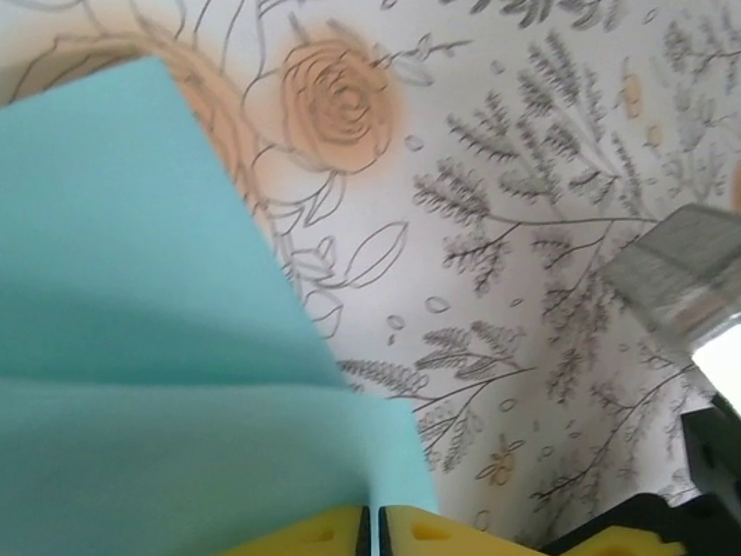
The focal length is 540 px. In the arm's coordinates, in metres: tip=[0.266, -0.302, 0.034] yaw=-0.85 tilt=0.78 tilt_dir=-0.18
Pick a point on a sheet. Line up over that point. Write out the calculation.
Sheet: at (523, 134)
Spot straight below the gripper: (318, 503)
Gap right in the picture ≈ 0.064 m
Gap up in the picture ≈ 0.088 m
Picture right, in the arm's axes = (cos(yaw), sin(yaw)) = (cos(-0.85), sin(-0.85)) = (0.660, -0.751)
Picture up, in the arm's axes = (-sin(yaw), cos(yaw)) = (0.751, 0.660)
Move = gap right × picture right + gap up × picture up = 0.064 × (0.660, -0.751) + 0.088 × (0.751, 0.660) = (0.108, 0.010) m
Target = tip + move = (0.266, -0.302) + (0.108, 0.010) = (0.374, -0.292) m
Length of the move = √(0.108² + 0.010²) = 0.108 m
Lined up to begin with (within 0.02 m)? 0.108 ≥ 0.02, so no
